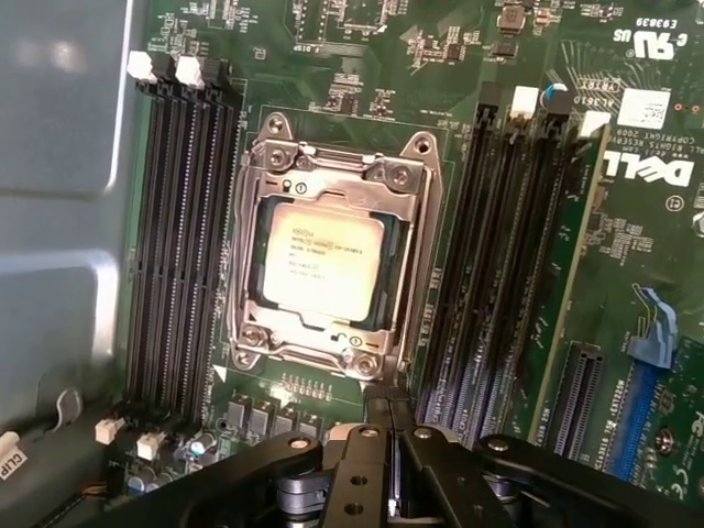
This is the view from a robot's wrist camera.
Relative to the camera, is the cpu cover @ (336, 175) nearer than the surface at (180, 455)? Write 1 for yes and 0 for no.
1
Estimate depth: the thin metal lever @ (413, 257). In centimetres, please.
15.4
How far from the camera would you say the surface at (13, 332) is? In centimetres, please.
15.1
distance camera the surface at (492, 32)
In centimetres, please.
14.3
